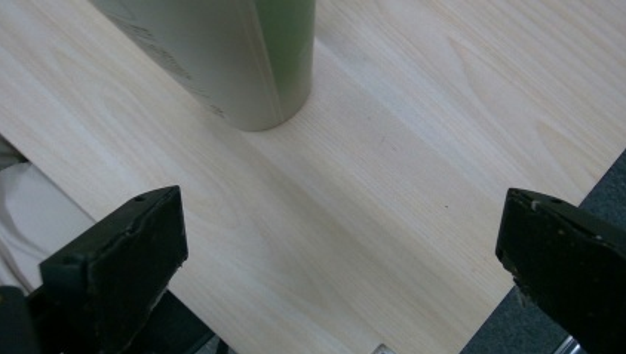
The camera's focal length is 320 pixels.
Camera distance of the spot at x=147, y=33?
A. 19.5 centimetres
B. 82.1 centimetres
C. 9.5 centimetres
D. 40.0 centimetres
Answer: C.
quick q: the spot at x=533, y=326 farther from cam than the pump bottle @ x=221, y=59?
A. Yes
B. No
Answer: A.
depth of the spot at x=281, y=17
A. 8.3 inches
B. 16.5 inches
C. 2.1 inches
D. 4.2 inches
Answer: D.
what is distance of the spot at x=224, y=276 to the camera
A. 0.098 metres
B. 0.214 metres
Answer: B.
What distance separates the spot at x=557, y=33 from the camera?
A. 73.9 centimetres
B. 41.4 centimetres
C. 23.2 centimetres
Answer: C.
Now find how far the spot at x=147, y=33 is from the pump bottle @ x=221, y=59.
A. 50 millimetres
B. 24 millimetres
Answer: B.
